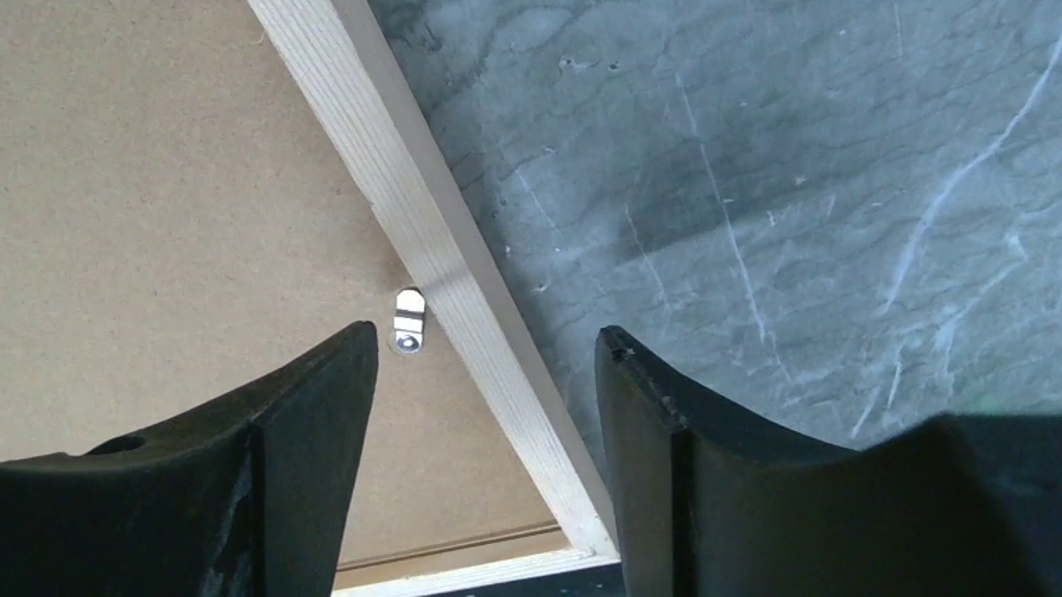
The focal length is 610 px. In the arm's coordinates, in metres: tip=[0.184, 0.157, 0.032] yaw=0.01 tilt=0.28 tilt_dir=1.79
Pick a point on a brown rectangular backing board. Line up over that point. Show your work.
Brown rectangular backing board: at (147, 248)
Where the gripper would land: (488, 319)
Offset right in the image: about -0.089 m
Offset up in the image: about 0.015 m
Image right, in the arm's axes = (cos(yaw), sin(yaw)) = (cos(0.01), sin(0.01)) = (1.000, 0.010)
Image up, in the arm's axes = (-sin(yaw), cos(yaw)) = (-0.010, 1.000)
Move = offset right * image right + offset up * image up = -0.089 * (1.000, 0.010) + 0.015 * (-0.010, 1.000) = (-0.089, 0.014) m
Goal = tip + move = (0.184, 0.157) + (-0.089, 0.014) = (0.095, 0.171) m
Distance to move = sqrt((-0.089)^2 + 0.014^2) = 0.090 m
Already lined up (within 0.02 m)? 0.090 >= 0.02, so no
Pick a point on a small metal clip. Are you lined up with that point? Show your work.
Small metal clip: at (409, 300)
Where the gripper would land: (488, 319)
Offset right in the image: about -0.021 m
Offset up in the image: about -0.001 m
Image right, in the arm's axes = (cos(yaw), sin(yaw)) = (cos(0.01), sin(0.01)) = (1.000, 0.010)
Image up, in the arm's axes = (-sin(yaw), cos(yaw)) = (-0.010, 1.000)
Move = offset right * image right + offset up * image up = -0.021 * (1.000, 0.010) + (-0.001) * (-0.010, 1.000) = (-0.021, -0.001) m
Goal = tip + move = (0.184, 0.157) + (-0.021, -0.001) = (0.163, 0.156) m
Distance to move = sqrt((-0.021)^2 + (-0.001)^2) = 0.021 m
Lined up (within 0.02 m)? 0.021 >= 0.02, so no
